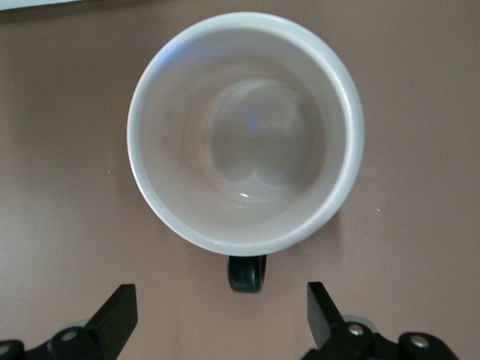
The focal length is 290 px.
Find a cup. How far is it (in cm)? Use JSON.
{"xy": [245, 125], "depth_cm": 20.0}
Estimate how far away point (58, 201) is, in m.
0.23
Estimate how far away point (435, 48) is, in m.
0.18
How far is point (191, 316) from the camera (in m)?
0.22
